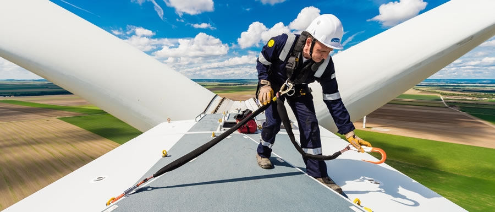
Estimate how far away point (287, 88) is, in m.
2.386
